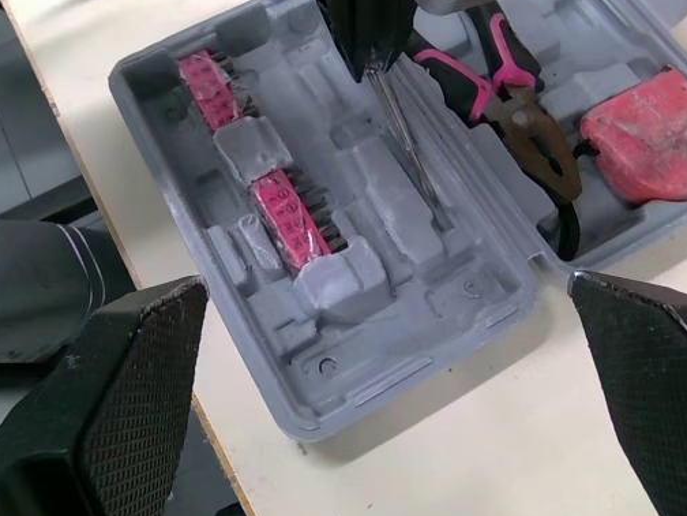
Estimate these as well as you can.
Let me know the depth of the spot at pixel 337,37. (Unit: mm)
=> 199
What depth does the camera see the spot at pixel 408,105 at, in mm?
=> 248
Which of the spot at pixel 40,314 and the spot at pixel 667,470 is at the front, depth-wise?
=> spot at pixel 667,470
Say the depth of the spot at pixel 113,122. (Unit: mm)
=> 266
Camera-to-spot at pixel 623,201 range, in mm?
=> 238
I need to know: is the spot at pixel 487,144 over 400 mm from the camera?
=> no
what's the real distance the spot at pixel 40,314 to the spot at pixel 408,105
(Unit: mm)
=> 289
